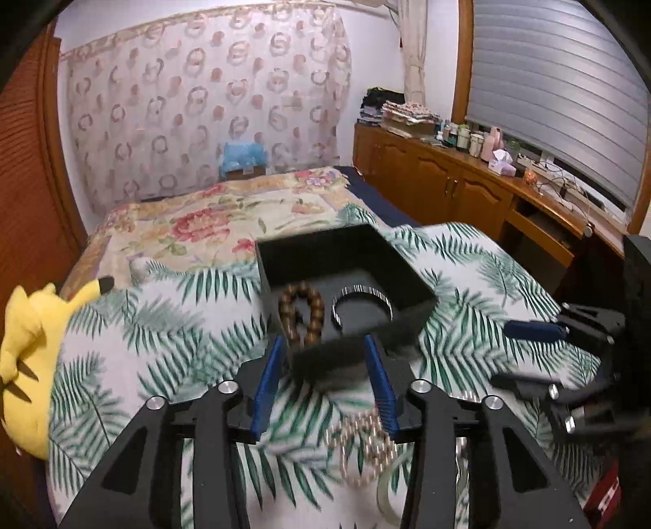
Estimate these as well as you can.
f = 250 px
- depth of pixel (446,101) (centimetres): 140
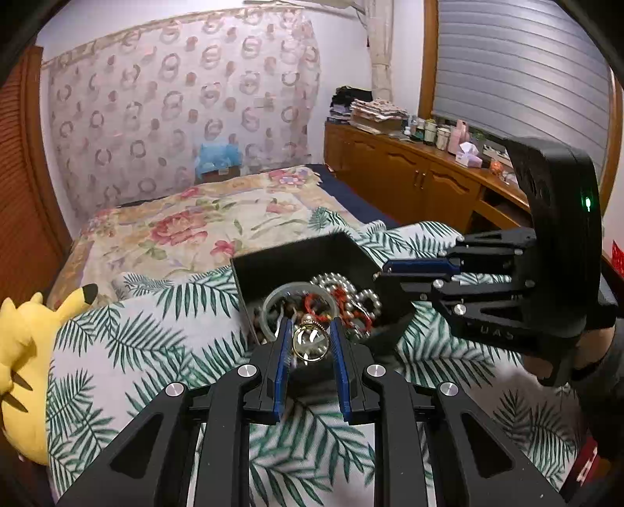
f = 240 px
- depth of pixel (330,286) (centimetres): 26
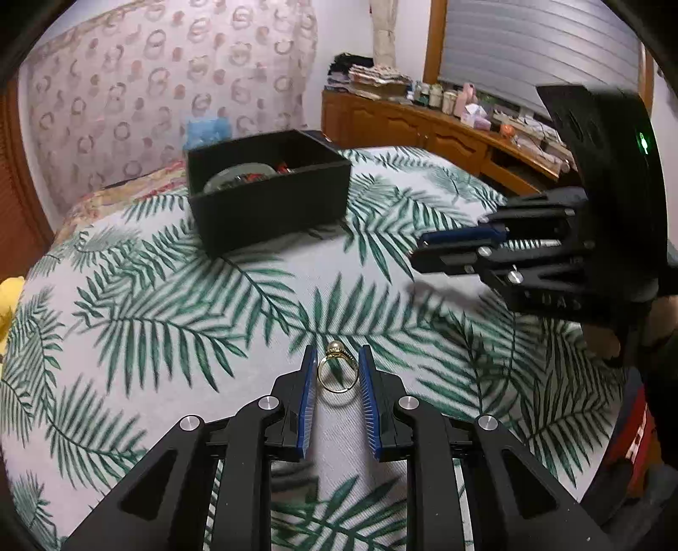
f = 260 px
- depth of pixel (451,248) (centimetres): 14
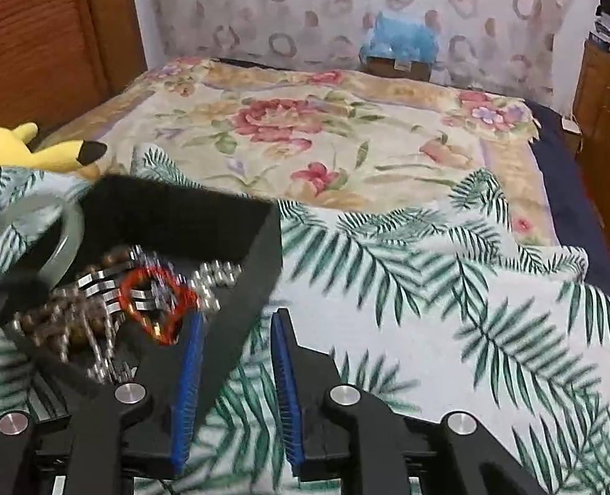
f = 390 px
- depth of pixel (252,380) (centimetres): 19
